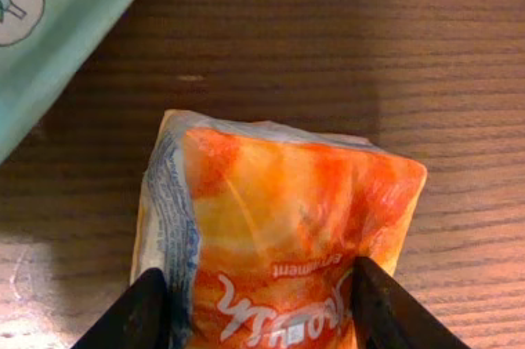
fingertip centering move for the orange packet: right: 0.004 meters, up: 0.029 meters
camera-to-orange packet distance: 0.079 meters
